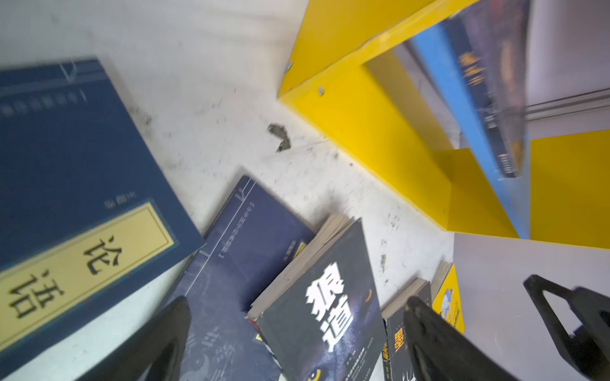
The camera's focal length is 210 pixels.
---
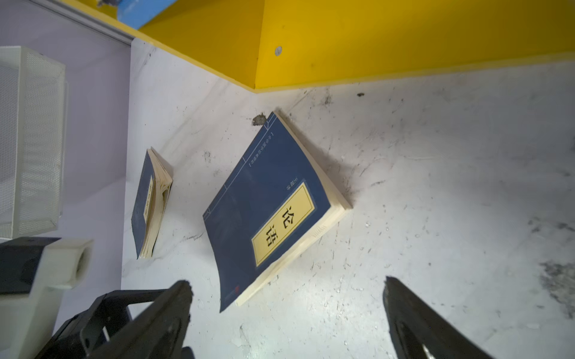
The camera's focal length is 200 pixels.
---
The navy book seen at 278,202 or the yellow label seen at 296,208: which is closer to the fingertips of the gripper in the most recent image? yellow label
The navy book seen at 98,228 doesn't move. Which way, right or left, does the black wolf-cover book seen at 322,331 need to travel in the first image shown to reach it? left
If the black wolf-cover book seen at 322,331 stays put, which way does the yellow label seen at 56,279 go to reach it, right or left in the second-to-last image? right
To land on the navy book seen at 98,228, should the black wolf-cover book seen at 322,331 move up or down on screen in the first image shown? up
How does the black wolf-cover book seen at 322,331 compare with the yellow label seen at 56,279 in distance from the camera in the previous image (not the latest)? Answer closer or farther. farther
